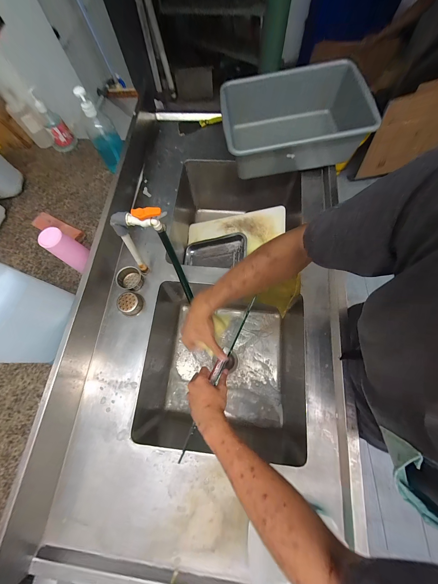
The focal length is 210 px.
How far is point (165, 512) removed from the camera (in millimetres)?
503

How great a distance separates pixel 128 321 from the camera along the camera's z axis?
0.648 metres

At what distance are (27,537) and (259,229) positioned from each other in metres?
1.079

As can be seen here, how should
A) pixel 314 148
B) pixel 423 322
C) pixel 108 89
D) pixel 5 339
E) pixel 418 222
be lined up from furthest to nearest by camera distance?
1. pixel 108 89
2. pixel 314 148
3. pixel 5 339
4. pixel 423 322
5. pixel 418 222

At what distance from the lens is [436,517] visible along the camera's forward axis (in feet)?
0.716

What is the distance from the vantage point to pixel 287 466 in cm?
52.0

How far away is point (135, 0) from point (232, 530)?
322.4 cm

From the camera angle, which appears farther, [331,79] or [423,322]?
[331,79]

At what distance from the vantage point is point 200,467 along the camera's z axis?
1.733ft

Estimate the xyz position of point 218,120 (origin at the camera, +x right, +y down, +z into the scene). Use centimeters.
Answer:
(-0.2, -71.6, 88.3)

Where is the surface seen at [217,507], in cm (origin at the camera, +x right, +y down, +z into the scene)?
(-0.3, 51.5, 50.6)

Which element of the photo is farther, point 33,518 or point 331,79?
point 331,79

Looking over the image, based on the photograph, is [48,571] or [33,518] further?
[33,518]

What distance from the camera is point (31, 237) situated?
2.416 ft

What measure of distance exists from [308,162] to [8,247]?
1065 mm

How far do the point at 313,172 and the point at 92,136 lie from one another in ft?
2.534

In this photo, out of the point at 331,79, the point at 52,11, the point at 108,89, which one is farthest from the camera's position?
the point at 108,89

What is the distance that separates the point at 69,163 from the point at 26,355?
2.547ft

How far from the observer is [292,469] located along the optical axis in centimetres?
52.3

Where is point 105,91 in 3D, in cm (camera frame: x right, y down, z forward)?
(-76.7, -135.8, 143.5)

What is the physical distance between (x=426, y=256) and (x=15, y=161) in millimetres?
1307

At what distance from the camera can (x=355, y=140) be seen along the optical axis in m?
0.638

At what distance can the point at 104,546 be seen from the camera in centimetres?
49.1
